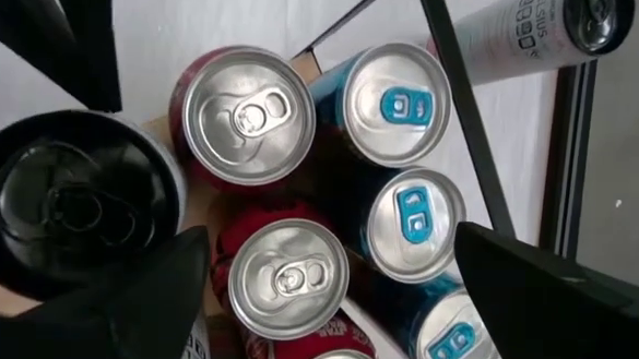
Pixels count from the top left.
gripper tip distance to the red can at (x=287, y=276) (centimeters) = 5
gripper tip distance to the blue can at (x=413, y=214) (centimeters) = 6
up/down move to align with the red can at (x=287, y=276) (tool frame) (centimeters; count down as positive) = 4
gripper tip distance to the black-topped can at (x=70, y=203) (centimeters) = 8
